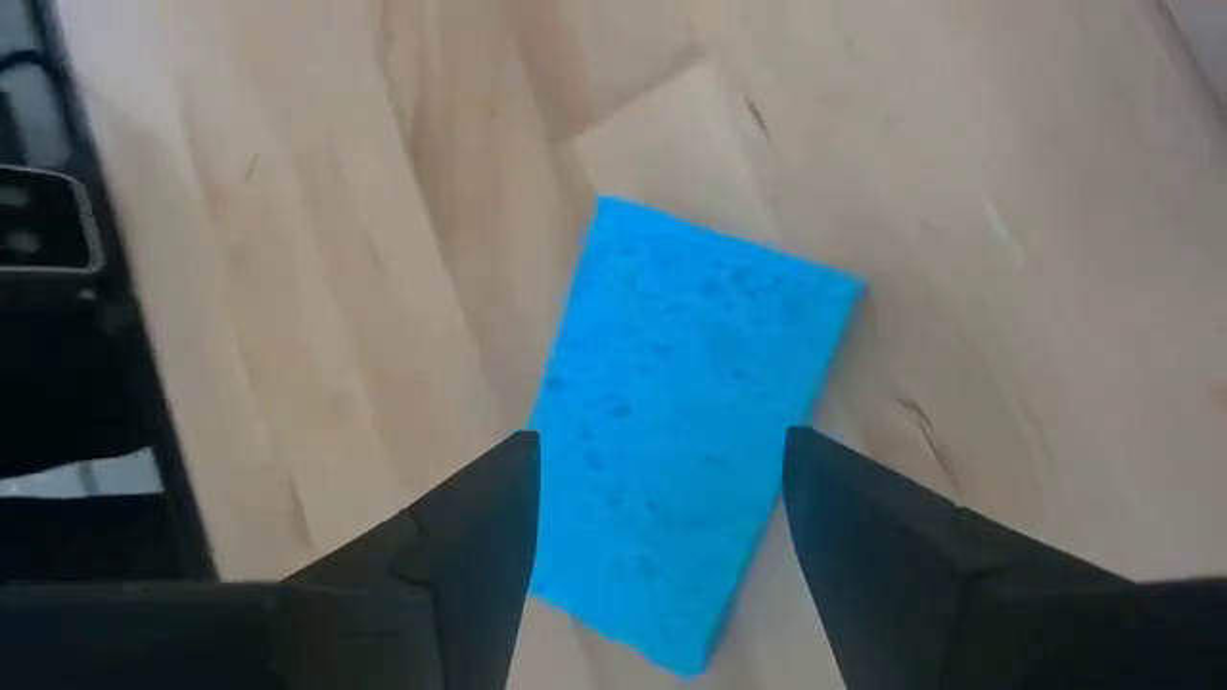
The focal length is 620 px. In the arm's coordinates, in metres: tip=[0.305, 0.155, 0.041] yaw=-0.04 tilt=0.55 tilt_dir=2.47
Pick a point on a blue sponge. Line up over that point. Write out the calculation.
Blue sponge: pixel (704, 319)
Going straight down, the gripper lands at: (722, 425)
Gap right in the image ~ -0.004 m
Gap up in the image ~ 0.024 m
Image right, in the arm's axes = (cos(yaw), sin(yaw)) = (cos(-0.04), sin(-0.04)) = (0.999, -0.040)
Image up, in the arm's axes = (-sin(yaw), cos(yaw)) = (0.040, 0.999)
Move = gap right * image right + gap up * image up = -0.004 * (0.999, -0.040) + 0.024 * (0.040, 0.999) = (-0.003, 0.024) m
Goal = tip + move = (0.305, 0.155) + (-0.003, 0.024) = (0.302, 0.179) m
Distance to move = sqrt((-0.003)**2 + 0.024**2) = 0.024 m
Lined up before moving (within 0.02 m)? 0.024 >= 0.02, so no
